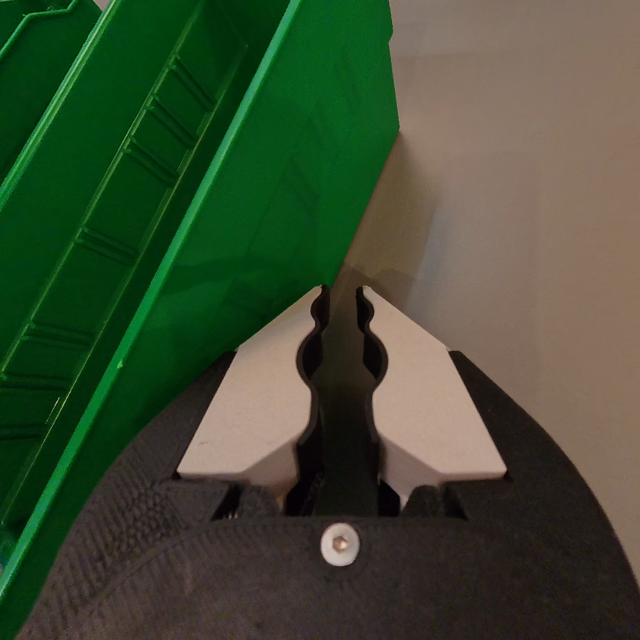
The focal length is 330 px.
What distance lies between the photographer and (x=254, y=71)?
0.187 metres

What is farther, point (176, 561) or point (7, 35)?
point (7, 35)

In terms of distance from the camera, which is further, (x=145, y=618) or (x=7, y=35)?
(x=7, y=35)

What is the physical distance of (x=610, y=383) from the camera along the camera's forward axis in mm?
117

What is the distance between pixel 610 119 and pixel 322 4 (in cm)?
14.0

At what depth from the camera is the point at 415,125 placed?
186 millimetres

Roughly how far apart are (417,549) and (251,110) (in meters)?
0.106

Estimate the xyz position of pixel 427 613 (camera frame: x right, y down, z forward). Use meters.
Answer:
(0.014, 0.039, 0.042)

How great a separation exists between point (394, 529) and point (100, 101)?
0.619 ft

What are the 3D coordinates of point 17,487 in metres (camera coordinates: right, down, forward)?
(-0.137, 0.077, 0.162)

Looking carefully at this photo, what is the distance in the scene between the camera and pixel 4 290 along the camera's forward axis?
0.140 metres

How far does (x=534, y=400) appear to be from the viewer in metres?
0.126

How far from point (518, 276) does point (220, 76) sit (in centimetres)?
18.5

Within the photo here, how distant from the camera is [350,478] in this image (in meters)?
0.150

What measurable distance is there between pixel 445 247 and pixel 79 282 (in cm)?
17.4

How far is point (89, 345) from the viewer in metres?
0.169

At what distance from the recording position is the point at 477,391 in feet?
0.259

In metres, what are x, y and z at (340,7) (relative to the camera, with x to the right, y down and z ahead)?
(0.008, -0.104, 0.108)

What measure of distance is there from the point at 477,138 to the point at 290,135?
0.386 ft

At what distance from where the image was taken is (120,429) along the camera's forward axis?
0.088 meters
